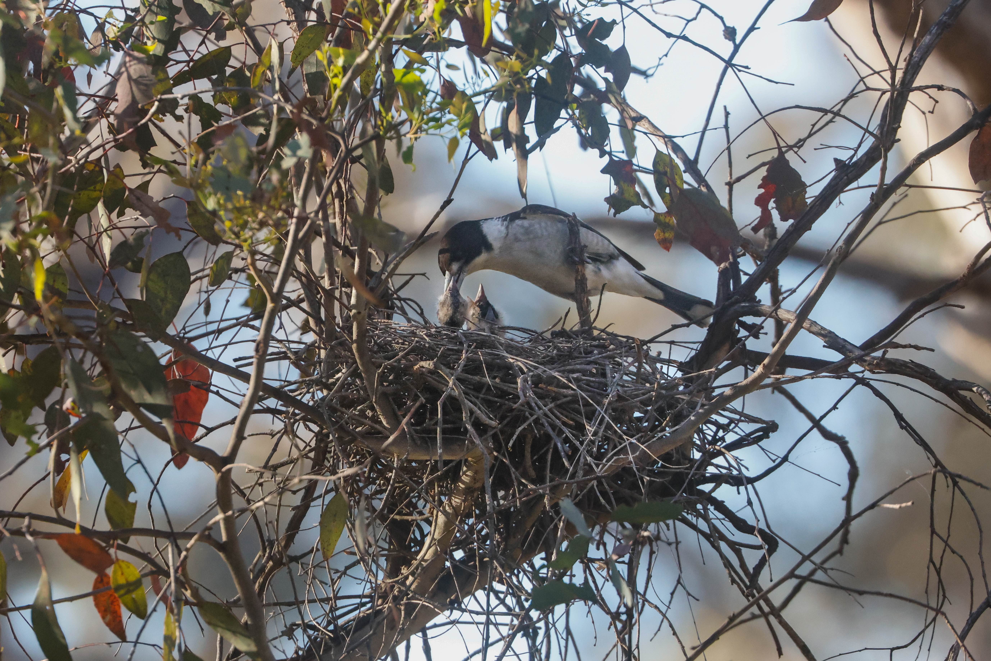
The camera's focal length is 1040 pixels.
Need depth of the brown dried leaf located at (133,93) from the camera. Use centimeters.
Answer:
75.1 centimeters
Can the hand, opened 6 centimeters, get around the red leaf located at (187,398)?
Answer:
Yep
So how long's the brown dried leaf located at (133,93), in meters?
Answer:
0.067 meters
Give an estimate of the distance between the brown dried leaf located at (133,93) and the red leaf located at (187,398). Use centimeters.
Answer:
33.8 centimeters
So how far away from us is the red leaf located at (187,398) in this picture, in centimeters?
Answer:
99.1 centimeters
